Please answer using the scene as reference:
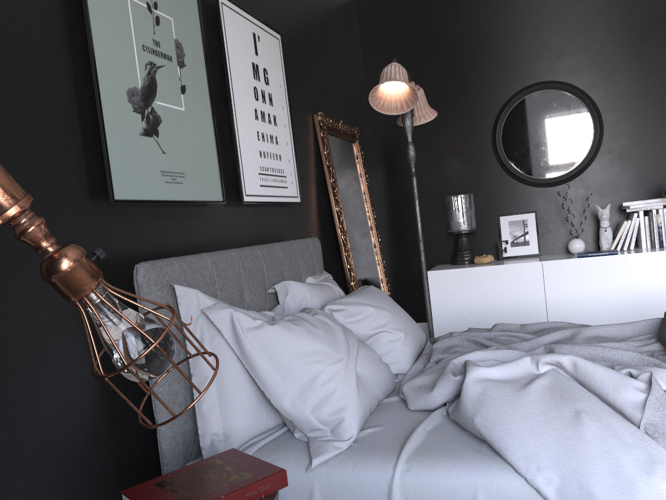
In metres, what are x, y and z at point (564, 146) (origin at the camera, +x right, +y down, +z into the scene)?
(2.03, -1.01, 5.05)

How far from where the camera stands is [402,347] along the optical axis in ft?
9.19

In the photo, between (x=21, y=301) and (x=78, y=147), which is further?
(x=78, y=147)

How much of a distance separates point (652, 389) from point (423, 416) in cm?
80

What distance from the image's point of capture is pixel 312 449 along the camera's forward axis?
77.4 inches

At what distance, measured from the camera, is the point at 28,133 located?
1.80 meters

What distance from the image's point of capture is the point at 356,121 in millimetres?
5215

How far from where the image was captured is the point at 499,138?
17.1ft

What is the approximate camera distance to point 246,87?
10.2 feet

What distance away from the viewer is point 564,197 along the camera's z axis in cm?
479

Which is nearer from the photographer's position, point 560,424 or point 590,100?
point 560,424

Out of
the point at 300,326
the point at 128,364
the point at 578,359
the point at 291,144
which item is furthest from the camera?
the point at 291,144

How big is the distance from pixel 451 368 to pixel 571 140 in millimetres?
3553

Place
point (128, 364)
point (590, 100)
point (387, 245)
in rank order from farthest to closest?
1. point (387, 245)
2. point (590, 100)
3. point (128, 364)

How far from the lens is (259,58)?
331cm

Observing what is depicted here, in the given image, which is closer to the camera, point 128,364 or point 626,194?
point 128,364

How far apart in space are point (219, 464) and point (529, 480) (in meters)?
0.88

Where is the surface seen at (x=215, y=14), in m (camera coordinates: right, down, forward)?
(-0.61, -1.27, 2.98)

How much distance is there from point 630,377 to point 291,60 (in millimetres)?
2960

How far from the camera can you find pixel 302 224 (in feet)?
12.5

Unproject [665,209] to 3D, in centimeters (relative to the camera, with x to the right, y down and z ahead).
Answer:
(262, -41, 456)

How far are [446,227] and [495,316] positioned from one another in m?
1.09

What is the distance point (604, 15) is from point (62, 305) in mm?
4913
